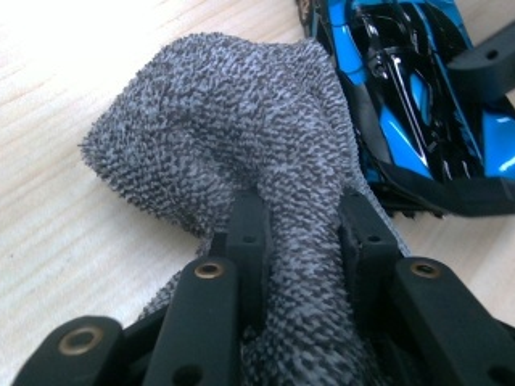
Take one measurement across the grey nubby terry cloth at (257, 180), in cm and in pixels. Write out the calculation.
Real size ≈ 8.0 cm
Endpoints: (164, 49), (350, 309)
Apparent size = √((350 - 164)² + (309 - 49)²) = 320 px
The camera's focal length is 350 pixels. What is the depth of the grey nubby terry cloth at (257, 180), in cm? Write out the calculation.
Distance from the camera = focal length × real size / apparent size = 350 × 8.0 / 320 = 8.8 cm
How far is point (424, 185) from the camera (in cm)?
10.3
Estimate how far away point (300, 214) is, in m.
0.08
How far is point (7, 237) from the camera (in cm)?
11.4
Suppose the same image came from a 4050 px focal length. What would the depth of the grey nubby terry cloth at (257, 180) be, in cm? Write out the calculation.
Distance from the camera = focal length × real size / apparent size = 4050 × 8.0 / 320 = 101.2 cm
